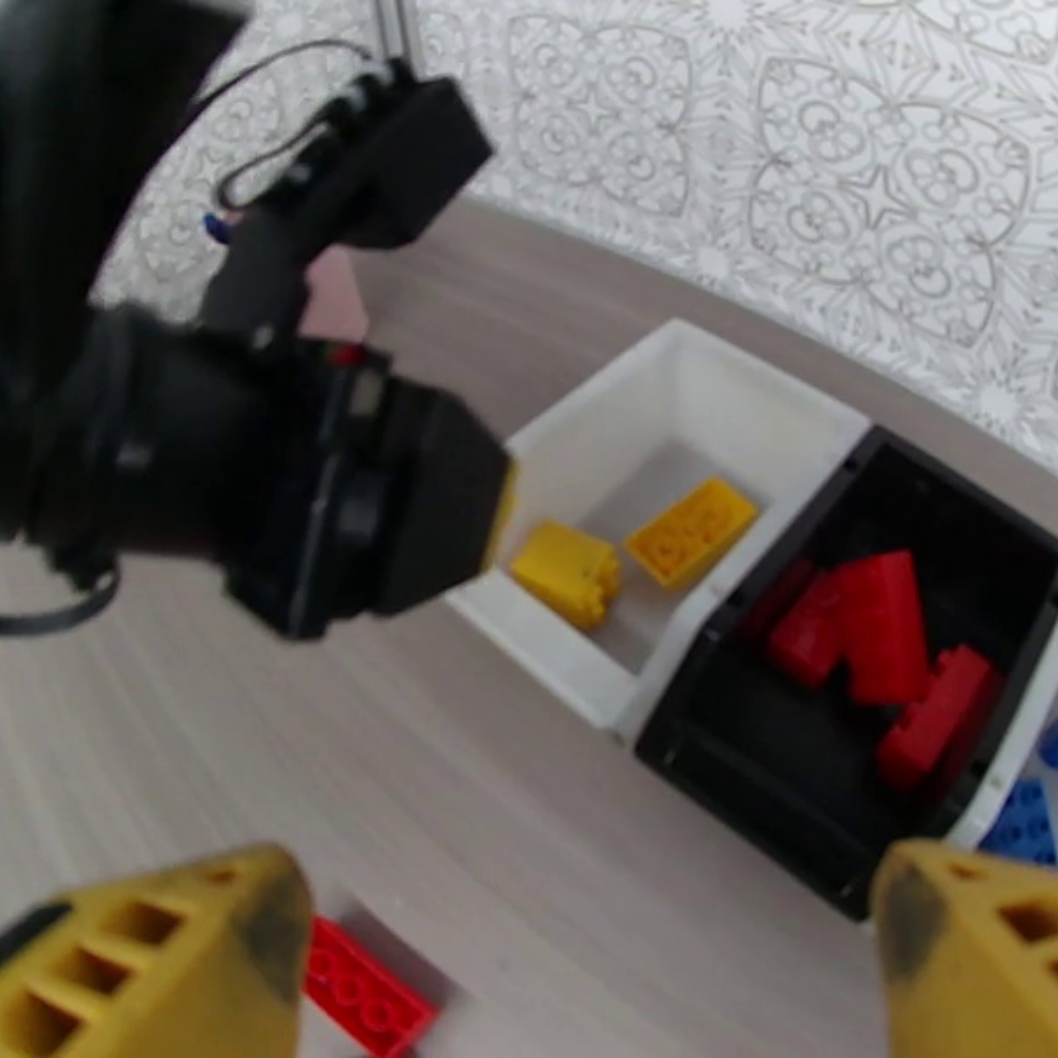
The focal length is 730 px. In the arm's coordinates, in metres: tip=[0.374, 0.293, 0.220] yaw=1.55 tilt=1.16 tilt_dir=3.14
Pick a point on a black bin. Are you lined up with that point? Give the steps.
Black bin: pixel (757, 729)
Where the gripper would land if lowered vertically: (634, 985)
Offset right in the picture ≈ 0.058 m
Offset up in the picture ≈ 0.113 m
Picture right, in the arm's axes = (cos(yaw), sin(yaw)) = (cos(1.55), sin(1.55)) = (0.021, 1.000)
Picture up, in the arm's axes = (-sin(yaw), cos(yaw)) = (-1.000, 0.021)
Move = offset right × picture right + offset up × picture up = 0.058 × (0.021, 1.000) + 0.113 × (-1.000, 0.021) = (-0.112, 0.060) m
Goal = tip + move = (0.374, 0.293) + (-0.112, 0.060) = (0.262, 0.353) m
Distance to move = √((-0.112)² + 0.060²) = 0.127 m
Lined up (within 0.02 m)? 0.127 ≥ 0.02, so no
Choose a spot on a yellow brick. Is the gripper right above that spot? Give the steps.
Yellow brick: pixel (681, 545)
Where the gripper would land if lowered vertically: (634, 985)
Offset right in the picture ≈ 0.029 m
Offset up in the picture ≈ 0.204 m
Picture right, in the arm's axes = (cos(yaw), sin(yaw)) = (cos(1.55), sin(1.55)) = (0.021, 1.000)
Picture up, in the arm's axes = (-sin(yaw), cos(yaw)) = (-1.000, 0.021)
Move = offset right × picture right + offset up × picture up = 0.029 × (0.021, 1.000) + 0.204 × (-1.000, 0.021) = (-0.203, 0.033) m
Goal = tip + move = (0.374, 0.293) + (-0.203, 0.033) = (0.171, 0.326) m
Distance to move = √((-0.203)² + 0.033²) = 0.206 m
Lined up (within 0.02 m)? 0.206 ≥ 0.02, so no
